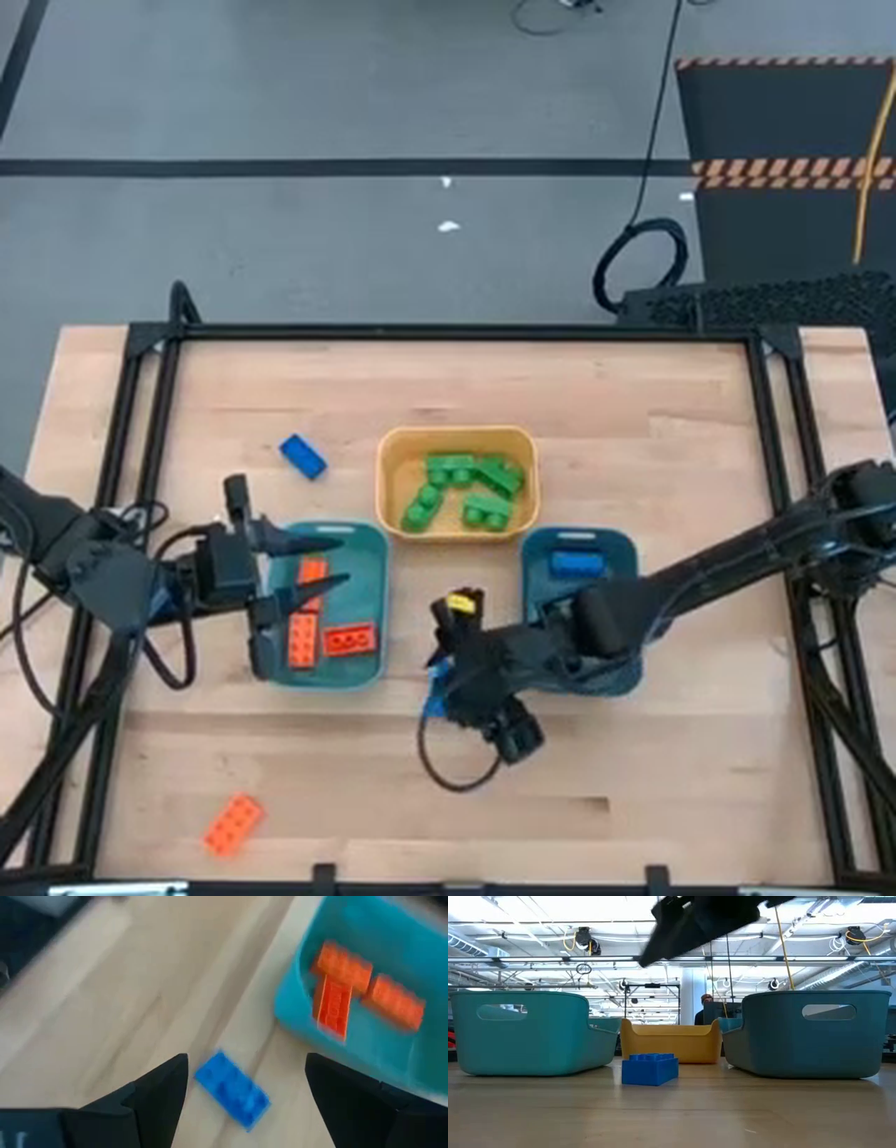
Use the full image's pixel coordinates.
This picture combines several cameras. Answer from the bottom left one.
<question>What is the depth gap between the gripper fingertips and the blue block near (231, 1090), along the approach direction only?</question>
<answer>Counting only the direction the gripper points, the blue block near (231, 1090) is ahead of the jaw tips by 5.6 cm.</answer>
